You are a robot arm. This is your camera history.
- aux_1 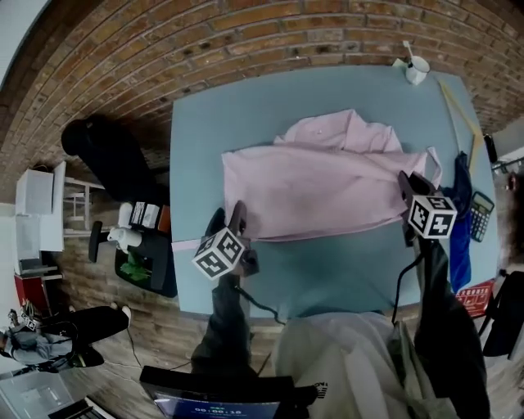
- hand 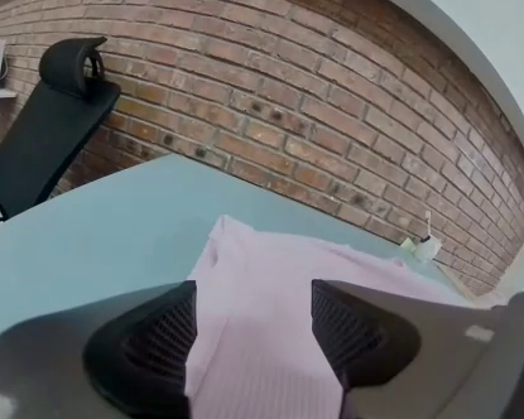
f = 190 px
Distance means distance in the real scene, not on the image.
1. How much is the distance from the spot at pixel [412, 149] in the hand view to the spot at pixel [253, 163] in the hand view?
About 50.9 centimetres.
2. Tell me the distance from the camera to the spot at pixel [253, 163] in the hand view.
About 53.6 centimetres.
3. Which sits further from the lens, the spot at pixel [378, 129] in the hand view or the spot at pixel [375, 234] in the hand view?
The spot at pixel [375, 234] in the hand view.
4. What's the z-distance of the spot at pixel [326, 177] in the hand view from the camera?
About 54.8 centimetres.
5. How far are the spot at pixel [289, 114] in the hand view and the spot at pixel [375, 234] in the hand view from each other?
About 49.9 centimetres.
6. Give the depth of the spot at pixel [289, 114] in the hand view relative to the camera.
About 47.8 centimetres.
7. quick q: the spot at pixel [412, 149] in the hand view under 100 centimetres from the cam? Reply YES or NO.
YES.
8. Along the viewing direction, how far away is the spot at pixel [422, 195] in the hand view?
About 56.2 centimetres.
